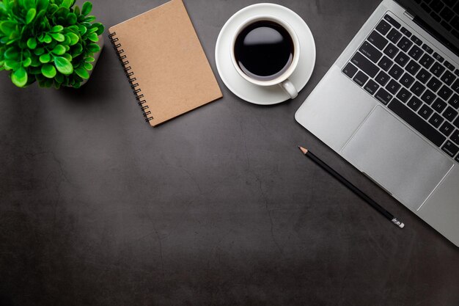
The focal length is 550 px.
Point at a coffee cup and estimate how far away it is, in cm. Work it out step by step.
Position in the image: (266, 52)
Edge pixels: (247, 19), (292, 98)
Apparent size = sqrt((292 - 247)^2 + (98 - 19)^2) = 91 px
Real size ≈ 12.2 cm
Depth = focal length * real size / apparent size = 550 * 12.2 / 91 = 73.7 cm
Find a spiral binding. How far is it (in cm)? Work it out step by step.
Position in the image: (130, 76)
Edge pixels: (111, 33), (150, 120)
Apparent size = sqrt((150 - 111)^2 + (120 - 33)^2) = 95 px
Real size ≈ 13.4 cm
Depth = focal length * real size / apparent size = 550 * 13.4 / 95 = 77.6 cm
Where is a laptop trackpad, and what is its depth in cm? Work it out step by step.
Position in the image: (397, 158)
Edge pixels: (358, 129), (435, 186)
Apparent size = sqrt((435 - 358)^2 + (186 - 129)^2) = 96 px
Real size ≈ 13.0 cm
Depth = focal length * real size / apparent size = 550 * 13.0 / 96 = 74.5 cm
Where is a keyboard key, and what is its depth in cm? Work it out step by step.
Position in the image: (416, 122)
Edge pixels: (391, 103), (442, 142)
Apparent size = sqrt((442 - 391)^2 + (142 - 103)^2) = 64 px
Real size ≈ 8.8 cm
Depth = focal length * real size / apparent size = 550 * 8.8 / 64 = 75.6 cm
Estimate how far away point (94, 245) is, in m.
0.784
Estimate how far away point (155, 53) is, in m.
0.763
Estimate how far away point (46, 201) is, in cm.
78.5
